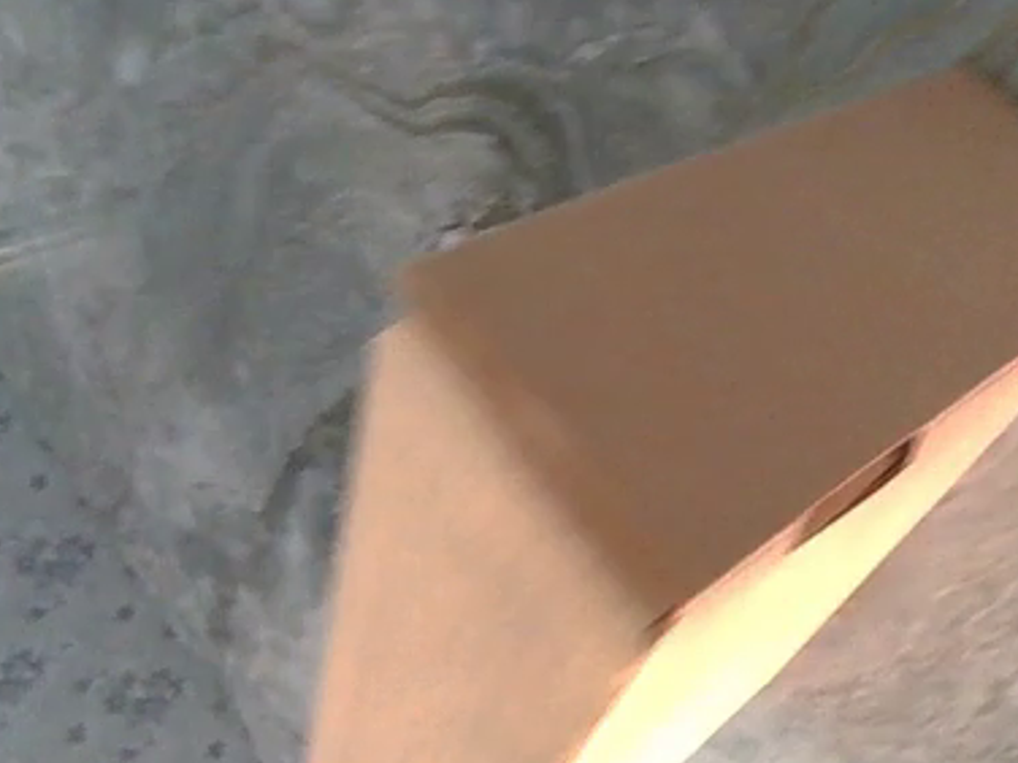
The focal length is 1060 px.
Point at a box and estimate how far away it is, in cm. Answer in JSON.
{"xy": [672, 401], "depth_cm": 9.8}
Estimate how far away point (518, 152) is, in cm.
23.5
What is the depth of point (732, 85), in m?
0.186
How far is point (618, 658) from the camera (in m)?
0.091
